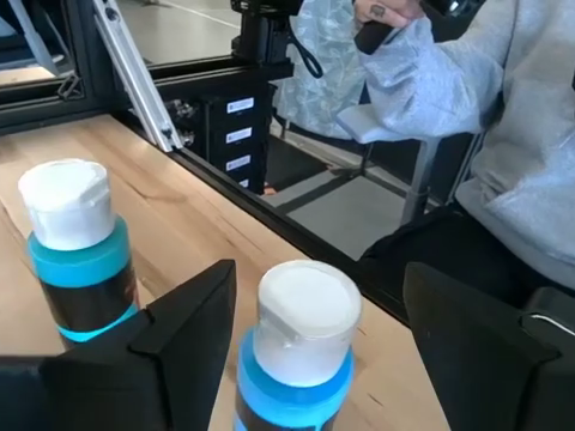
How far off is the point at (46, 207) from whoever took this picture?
The point at (46, 207) sits about 4.9 inches away.
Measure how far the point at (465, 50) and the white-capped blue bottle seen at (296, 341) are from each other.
About 24.6 inches, straight-line.
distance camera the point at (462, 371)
Approximately 3.0 inches.
